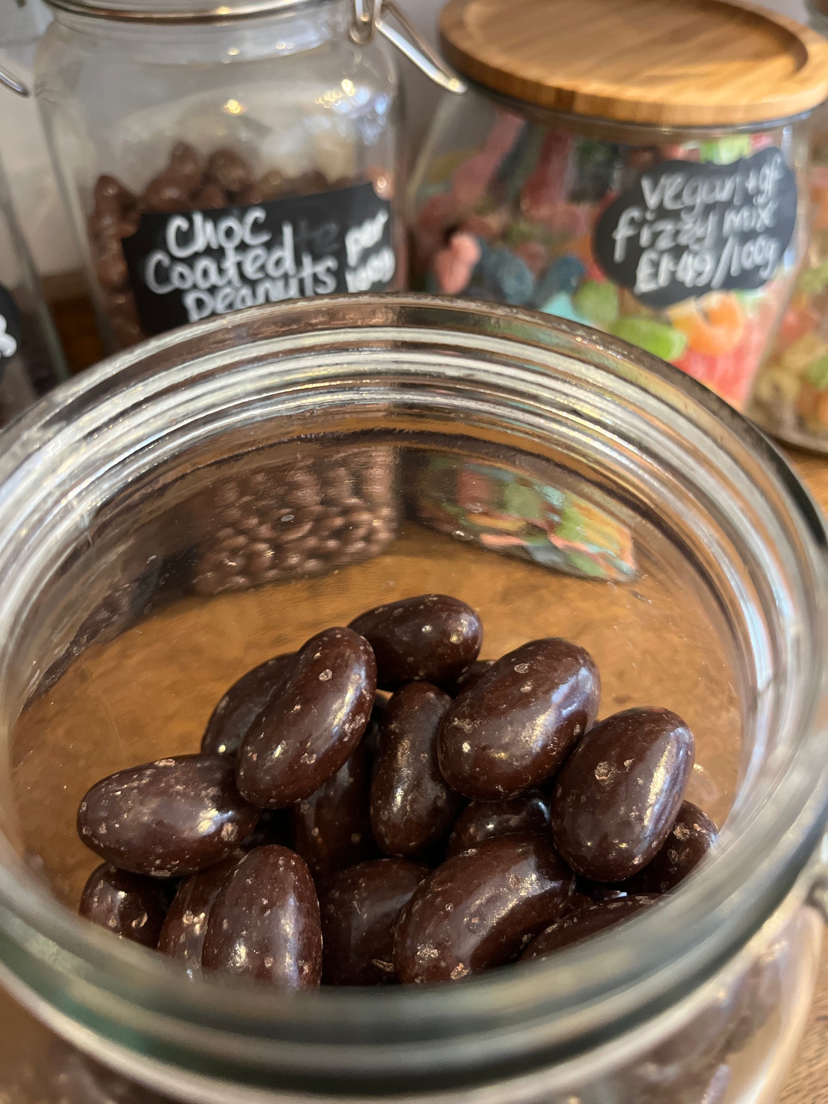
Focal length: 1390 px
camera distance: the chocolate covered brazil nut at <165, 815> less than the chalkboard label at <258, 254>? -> yes
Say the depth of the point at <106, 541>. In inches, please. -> 11.4 inches
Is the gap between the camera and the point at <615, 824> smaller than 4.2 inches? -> no
